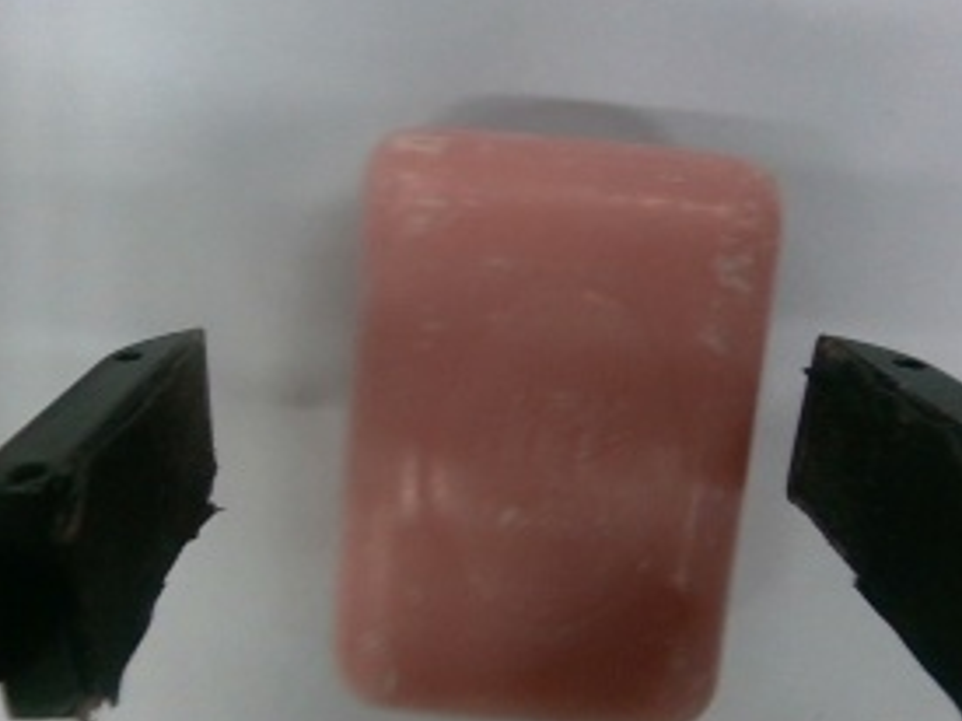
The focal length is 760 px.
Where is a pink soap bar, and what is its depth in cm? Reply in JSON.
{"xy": [554, 432], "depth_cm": 9.1}
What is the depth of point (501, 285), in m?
0.088
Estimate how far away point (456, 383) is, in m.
0.091
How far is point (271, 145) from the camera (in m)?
0.116
